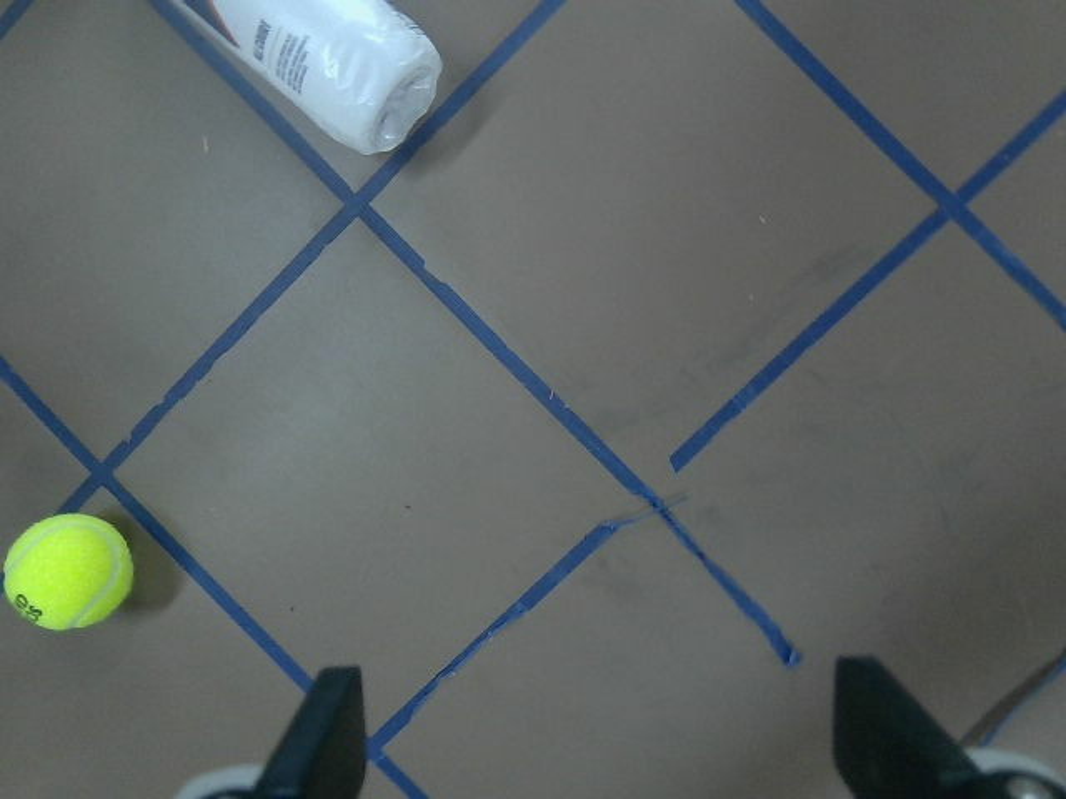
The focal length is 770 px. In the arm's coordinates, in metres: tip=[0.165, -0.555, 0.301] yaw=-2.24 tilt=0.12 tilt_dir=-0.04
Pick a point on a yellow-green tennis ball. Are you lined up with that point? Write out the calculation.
Yellow-green tennis ball: at (67, 573)
Spot straight below the gripper: (598, 495)
Error right in the image ≈ -0.304 m
Error up in the image ≈ -0.035 m
Image right, in the arm's axes = (cos(yaw), sin(yaw)) = (cos(-2.24), sin(-2.24)) = (-0.620, -0.784)
Image up, in the arm's axes = (-sin(yaw), cos(yaw)) = (0.784, -0.620)
Move = error right * image right + error up * image up = -0.304 * (-0.620, -0.784) + (-0.035) * (0.784, -0.620) = (0.161, 0.260) m
Goal = tip + move = (0.165, -0.555) + (0.161, 0.260) = (0.326, -0.295) m
Length of the move = sqrt(0.161^2 + 0.260^2) = 0.306 m
Lined up (within 0.02 m)? 0.306 >= 0.02, so no
